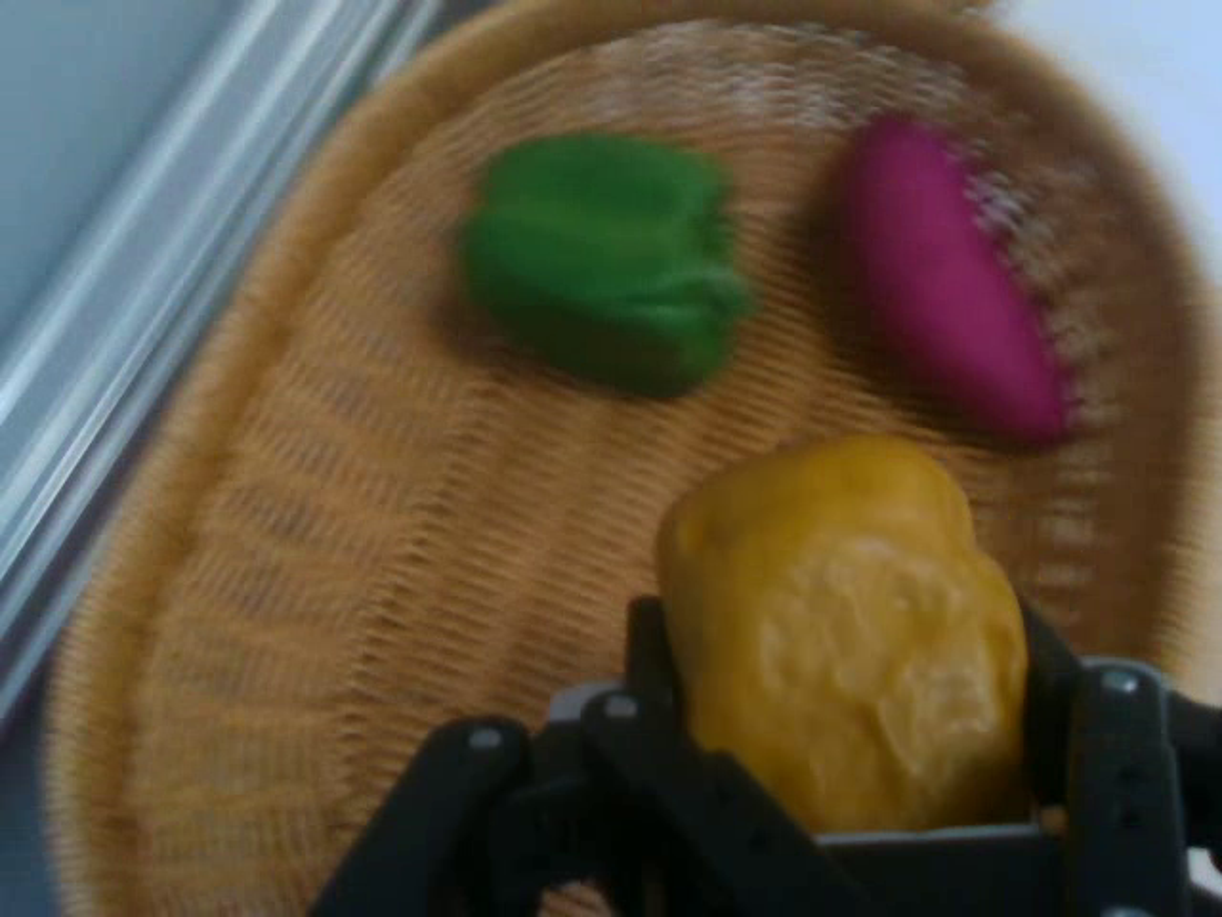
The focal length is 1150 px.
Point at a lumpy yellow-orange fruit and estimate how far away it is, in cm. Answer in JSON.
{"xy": [848, 629], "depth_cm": 14.6}
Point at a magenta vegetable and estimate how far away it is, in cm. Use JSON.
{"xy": [949, 272], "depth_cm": 32.8}
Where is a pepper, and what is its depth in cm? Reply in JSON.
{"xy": [600, 260], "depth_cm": 32.5}
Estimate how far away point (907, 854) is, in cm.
11.1
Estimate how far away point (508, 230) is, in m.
0.334
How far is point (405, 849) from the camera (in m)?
0.110
